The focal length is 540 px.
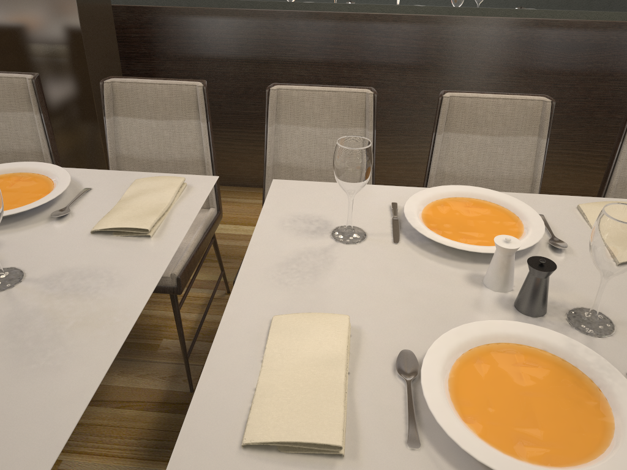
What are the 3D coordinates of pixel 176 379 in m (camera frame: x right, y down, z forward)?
(-0.47, 0.57, 1.86)

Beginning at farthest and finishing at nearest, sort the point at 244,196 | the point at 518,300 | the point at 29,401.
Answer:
the point at 244,196 > the point at 518,300 > the point at 29,401

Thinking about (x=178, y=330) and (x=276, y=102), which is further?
(x=276, y=102)

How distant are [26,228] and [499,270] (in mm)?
1047

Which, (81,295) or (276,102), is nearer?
(81,295)

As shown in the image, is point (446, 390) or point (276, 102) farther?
point (276, 102)

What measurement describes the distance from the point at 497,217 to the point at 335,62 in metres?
1.69

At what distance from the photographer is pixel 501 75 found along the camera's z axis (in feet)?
8.91

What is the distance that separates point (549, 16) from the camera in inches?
106

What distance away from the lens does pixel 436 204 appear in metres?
1.35

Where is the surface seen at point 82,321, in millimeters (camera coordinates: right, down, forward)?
(-415, 197, 975)

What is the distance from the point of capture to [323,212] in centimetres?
134

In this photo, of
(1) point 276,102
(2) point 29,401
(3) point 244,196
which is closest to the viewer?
(2) point 29,401

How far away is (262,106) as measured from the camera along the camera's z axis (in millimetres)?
2909

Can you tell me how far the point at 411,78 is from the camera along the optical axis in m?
2.76

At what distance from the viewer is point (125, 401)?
1.78 metres

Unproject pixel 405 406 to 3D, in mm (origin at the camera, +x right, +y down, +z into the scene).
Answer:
(139, 293, 821)

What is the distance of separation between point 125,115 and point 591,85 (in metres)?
2.21

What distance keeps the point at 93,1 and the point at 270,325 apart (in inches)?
75.5

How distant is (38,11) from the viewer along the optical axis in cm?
219

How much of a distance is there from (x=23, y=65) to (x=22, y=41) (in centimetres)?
10

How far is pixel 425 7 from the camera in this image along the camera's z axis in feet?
9.00

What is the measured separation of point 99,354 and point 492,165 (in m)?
1.37
